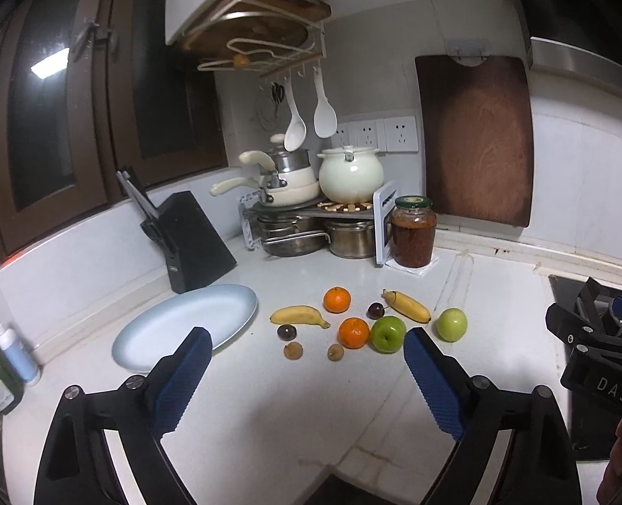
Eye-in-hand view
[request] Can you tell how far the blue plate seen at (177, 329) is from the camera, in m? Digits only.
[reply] 0.431
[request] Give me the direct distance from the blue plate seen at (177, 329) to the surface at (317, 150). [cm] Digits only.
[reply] 62.0
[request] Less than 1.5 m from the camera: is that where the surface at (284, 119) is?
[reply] Yes
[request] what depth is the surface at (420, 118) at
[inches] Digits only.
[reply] 20.4
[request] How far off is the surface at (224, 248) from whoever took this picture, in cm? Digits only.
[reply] 62.5
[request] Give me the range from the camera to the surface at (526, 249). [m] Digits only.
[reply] 0.459
